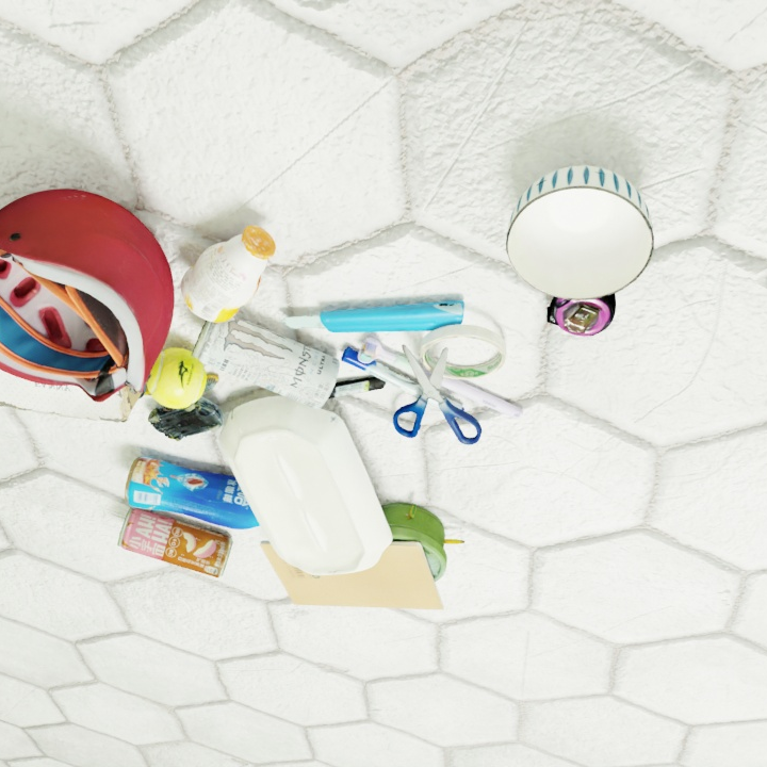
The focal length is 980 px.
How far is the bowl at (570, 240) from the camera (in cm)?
80.9
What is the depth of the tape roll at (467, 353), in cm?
96.9
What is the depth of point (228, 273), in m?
0.895
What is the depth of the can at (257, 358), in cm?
101.1
